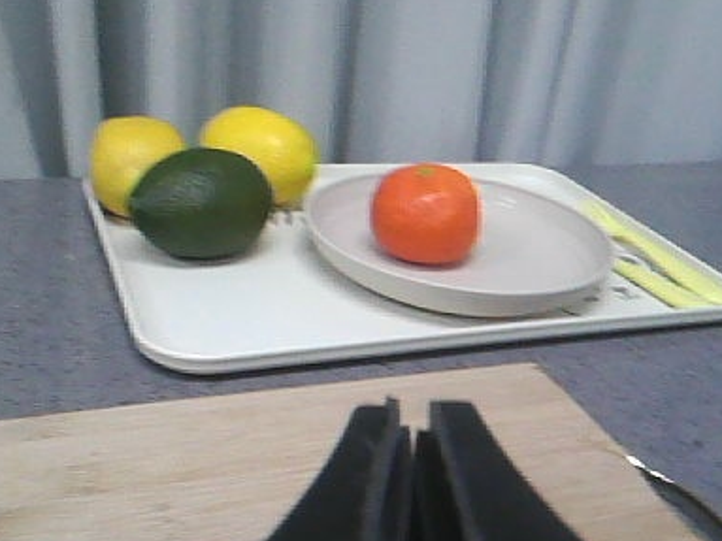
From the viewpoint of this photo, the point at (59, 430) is 37.6 cm away.
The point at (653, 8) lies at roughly 81.6 cm from the camera.
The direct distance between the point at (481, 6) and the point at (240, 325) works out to 37.8 cm.
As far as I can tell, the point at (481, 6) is 73.7 cm from the camera.
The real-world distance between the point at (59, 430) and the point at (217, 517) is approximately 8.1 cm.
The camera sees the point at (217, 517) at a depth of 33.8 cm.
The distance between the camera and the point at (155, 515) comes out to 33.6 cm.
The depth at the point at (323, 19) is 70.2 cm.
